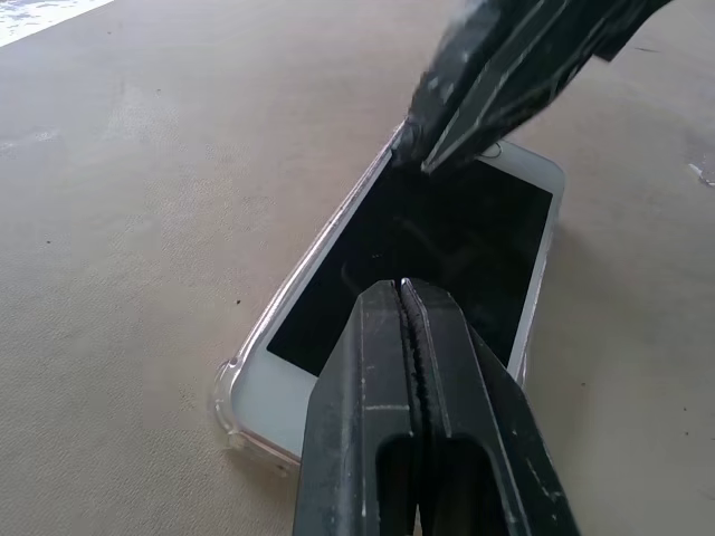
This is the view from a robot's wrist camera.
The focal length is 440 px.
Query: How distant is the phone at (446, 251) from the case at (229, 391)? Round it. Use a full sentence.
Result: The actual distance between the case at (229, 391) and the phone at (446, 251) is close to 7 cm.
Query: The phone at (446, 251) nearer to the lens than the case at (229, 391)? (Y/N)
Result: N
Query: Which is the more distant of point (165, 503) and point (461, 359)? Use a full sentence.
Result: Of point (165, 503) and point (461, 359), the one with the larger depth is point (165, 503).
